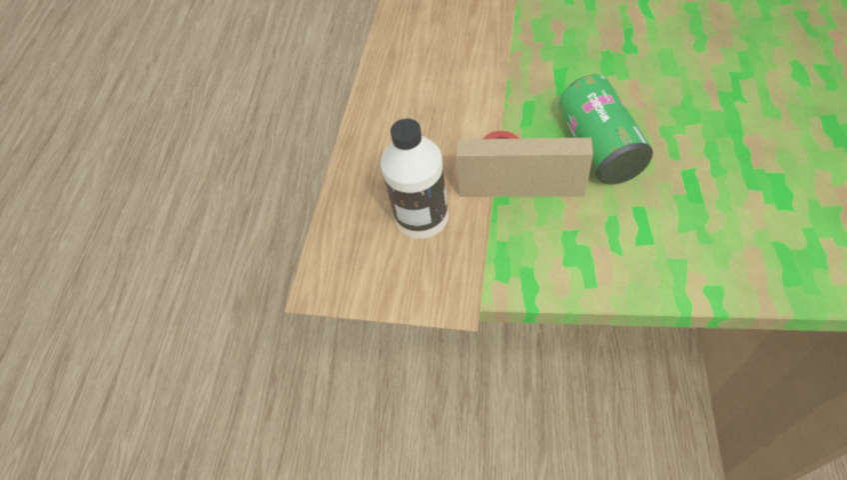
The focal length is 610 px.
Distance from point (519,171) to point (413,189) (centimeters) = 13
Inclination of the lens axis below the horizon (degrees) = 57
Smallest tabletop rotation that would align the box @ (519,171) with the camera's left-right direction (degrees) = 4
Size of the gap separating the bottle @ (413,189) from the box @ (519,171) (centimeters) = 2
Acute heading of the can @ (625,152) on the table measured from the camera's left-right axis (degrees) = 75
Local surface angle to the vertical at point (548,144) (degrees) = 90
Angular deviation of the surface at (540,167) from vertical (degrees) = 0
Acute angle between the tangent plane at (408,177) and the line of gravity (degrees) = 33
